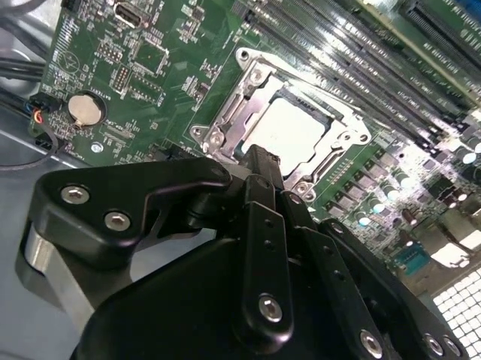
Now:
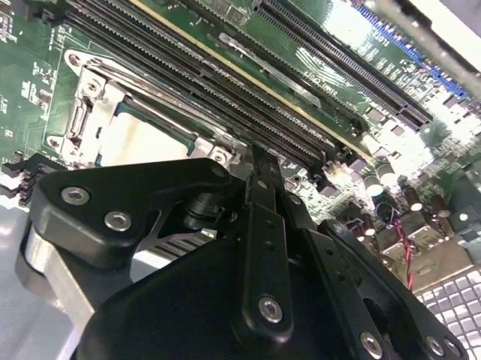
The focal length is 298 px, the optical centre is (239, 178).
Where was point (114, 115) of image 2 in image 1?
[269, 101]
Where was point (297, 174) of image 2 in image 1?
[402, 151]
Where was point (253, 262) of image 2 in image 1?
on the gripper
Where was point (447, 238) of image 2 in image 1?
out of view
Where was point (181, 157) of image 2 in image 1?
[316, 137]
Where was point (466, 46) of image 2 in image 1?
out of view
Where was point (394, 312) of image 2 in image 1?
on the gripper
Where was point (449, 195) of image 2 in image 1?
out of view
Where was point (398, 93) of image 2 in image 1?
out of view
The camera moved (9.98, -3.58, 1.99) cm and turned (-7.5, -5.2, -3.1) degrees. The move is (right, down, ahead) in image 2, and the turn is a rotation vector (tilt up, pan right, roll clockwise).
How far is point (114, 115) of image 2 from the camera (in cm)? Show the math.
Match in image 1: (269, 101)
Lens distortion: small
Without the rotation = (269, 101) rotated by (7.5, 5.2, 3.1) degrees = (304, 59)
Shift in x = 304 − 114 = 190 px
Pixels from centre = 304 − 239 = 65 px
Depth = (focal length × move right − pixels from centre × move ahead) ÷ shift = (298 × 9.98 − 65 × 1.99) ÷ 190 = (2974.04 − 129.35) ÷ 190 = 2844.69 ÷ 190 = 15.0 cm
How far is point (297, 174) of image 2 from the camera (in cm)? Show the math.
Match in image 1: (402, 151)
Lens distortion: small
Without the rotation = (402, 151) rotated by (7.5, 5.2, 3.1) degrees = (445, 119)
Shift in x = 445 − 297 = 148 px
Pixels from centre = 445 − 239 = 206 px
Depth = (focal length × move right − pixels from centre × move ahead) ÷ shift = (298 × 9.98 − 206 × 1.99) ÷ 148 = (2974.04 − 409.94) ÷ 148 = 2564.1 ÷ 148 = 17.3 cm
